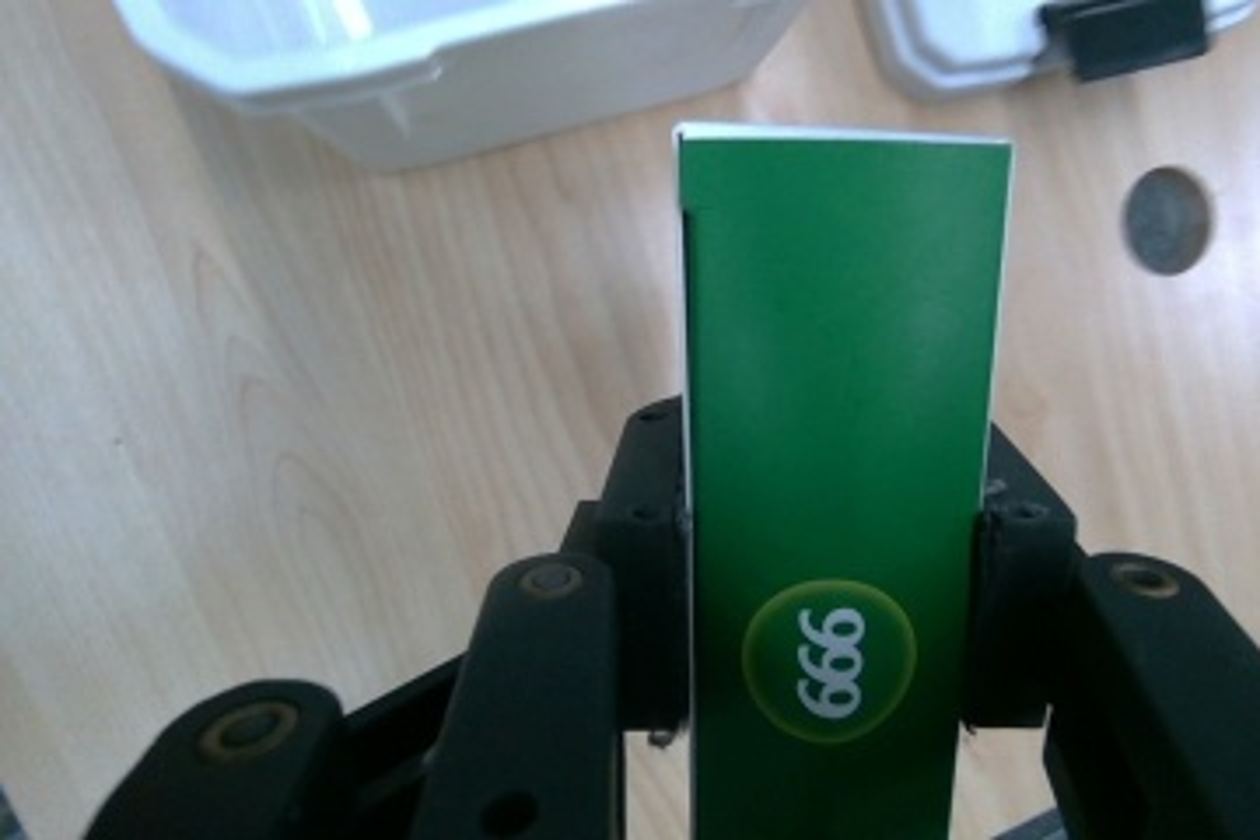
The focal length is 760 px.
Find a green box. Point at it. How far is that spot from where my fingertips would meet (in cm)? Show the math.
Where the fingertips would meet: pixel (800, 463), depth ≈ 11.2 cm
Green box: pixel (841, 218), depth ≈ 7.1 cm
Ahead = object depth - fingertip depth = 7.1 - 11.2 = -4.1 cm
Right of the fingertips ≈ 0.1 cm
Down from the fingertips ≈ -2.5 cm
Straight-line distance = √(ahead² + right² + down²) = √((-4.1)² + 0.1² + (-2.5)²) = 4.8 cm
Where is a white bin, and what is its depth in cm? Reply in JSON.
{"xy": [418, 78], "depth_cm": 16.3}
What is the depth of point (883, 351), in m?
0.075
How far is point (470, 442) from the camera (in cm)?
29.0
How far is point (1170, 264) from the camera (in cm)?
35.0
